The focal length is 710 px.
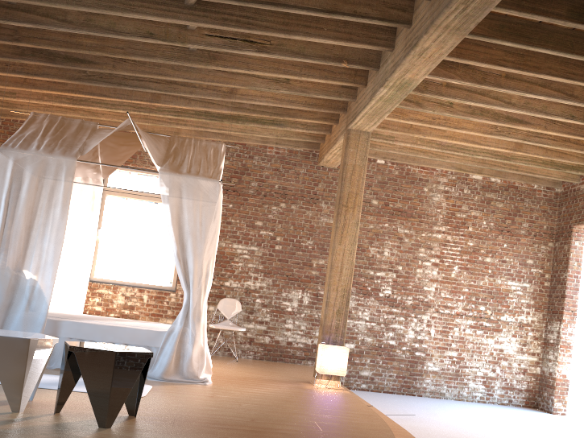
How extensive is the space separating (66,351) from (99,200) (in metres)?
4.71

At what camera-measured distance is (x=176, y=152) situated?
8086mm

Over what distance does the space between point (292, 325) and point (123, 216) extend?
307 centimetres

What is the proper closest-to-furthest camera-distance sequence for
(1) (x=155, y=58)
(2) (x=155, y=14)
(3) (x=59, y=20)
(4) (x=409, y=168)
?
(2) (x=155, y=14)
(3) (x=59, y=20)
(1) (x=155, y=58)
(4) (x=409, y=168)

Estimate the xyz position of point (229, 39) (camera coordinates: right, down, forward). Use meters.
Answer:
(-0.60, -1.73, 7.08)

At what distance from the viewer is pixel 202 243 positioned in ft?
24.6

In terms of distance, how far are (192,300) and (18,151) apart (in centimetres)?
226

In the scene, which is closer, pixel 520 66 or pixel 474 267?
pixel 520 66

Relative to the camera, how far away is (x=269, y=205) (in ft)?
36.6

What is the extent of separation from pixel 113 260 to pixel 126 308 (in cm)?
76

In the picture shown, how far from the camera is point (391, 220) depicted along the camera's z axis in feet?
37.2

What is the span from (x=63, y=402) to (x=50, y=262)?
104 inches

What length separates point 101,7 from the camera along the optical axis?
20.9 feet

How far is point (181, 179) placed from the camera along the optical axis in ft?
24.7

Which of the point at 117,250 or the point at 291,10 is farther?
the point at 117,250

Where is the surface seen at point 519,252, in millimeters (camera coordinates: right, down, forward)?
(3778, 547, 11533)

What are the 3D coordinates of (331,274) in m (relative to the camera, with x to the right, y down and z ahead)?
(0.48, 0.66, 8.50)

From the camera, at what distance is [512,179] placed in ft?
38.0

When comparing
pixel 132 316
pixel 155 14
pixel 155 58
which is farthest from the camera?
pixel 132 316

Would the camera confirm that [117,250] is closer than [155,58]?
No

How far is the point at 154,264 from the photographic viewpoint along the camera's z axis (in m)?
11.0

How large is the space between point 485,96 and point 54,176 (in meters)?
4.67

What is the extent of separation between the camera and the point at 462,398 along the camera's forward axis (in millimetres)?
11174
